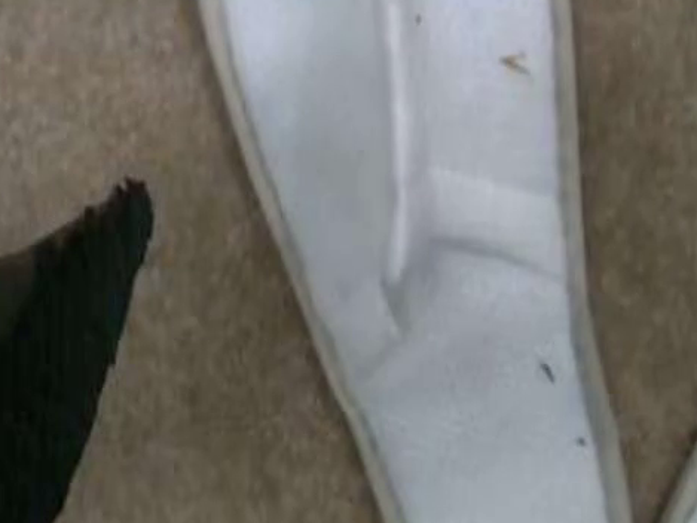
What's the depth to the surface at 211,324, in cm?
~26.6 centimetres
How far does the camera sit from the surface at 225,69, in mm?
~226 millimetres
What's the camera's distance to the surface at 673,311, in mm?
~242 millimetres
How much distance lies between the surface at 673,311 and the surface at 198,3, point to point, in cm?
~17.5 centimetres
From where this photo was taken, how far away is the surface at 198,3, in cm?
~22.1 centimetres
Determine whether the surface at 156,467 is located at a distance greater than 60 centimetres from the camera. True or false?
false
